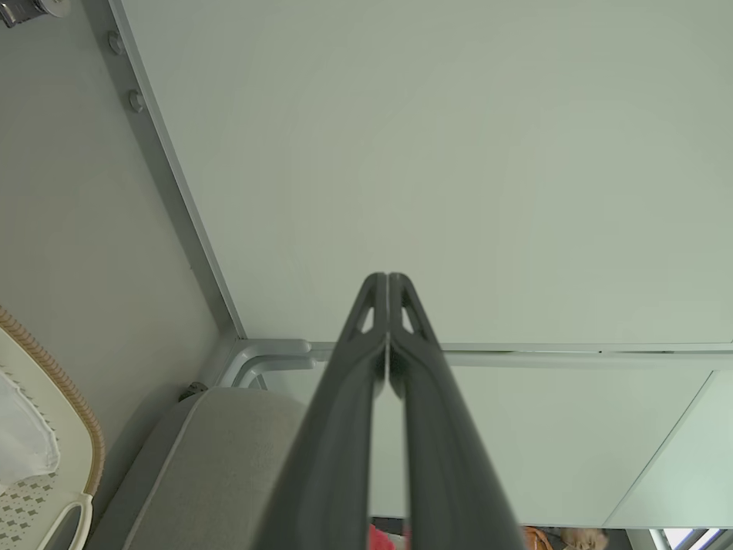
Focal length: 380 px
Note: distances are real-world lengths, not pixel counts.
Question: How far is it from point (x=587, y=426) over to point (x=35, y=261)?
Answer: 124.5 cm

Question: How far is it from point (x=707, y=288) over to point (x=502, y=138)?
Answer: 53.3 cm

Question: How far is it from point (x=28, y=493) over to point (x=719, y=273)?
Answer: 111.0 cm

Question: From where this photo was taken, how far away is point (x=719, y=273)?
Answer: 68.3 cm

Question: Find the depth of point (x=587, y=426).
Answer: 101.6 cm

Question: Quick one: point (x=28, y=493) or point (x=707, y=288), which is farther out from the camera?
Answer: Point (x=707, y=288)

